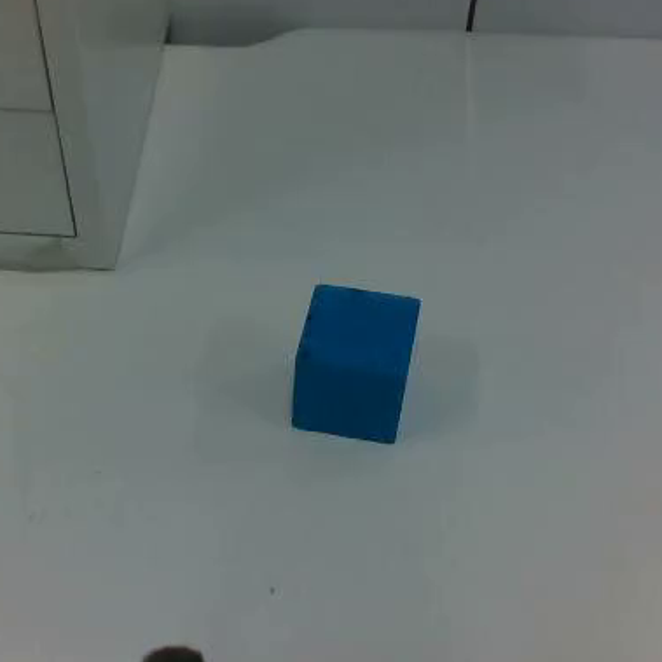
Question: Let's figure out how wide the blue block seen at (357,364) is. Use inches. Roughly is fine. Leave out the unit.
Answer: 2

